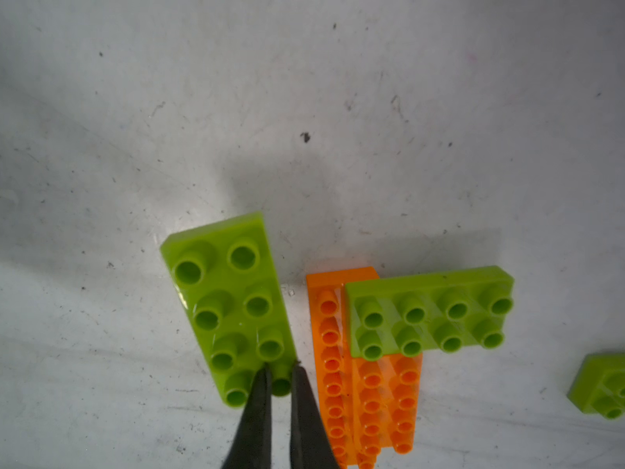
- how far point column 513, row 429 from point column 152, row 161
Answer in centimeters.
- Straight line: 25.4 cm.
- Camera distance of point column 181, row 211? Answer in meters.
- Around 0.107 m.
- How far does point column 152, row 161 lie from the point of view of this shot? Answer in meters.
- It's about 0.098 m away.
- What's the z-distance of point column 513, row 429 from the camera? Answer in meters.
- Close to 0.184 m.
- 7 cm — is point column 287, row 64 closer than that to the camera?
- No
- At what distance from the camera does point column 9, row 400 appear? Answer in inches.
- About 5.2 in.
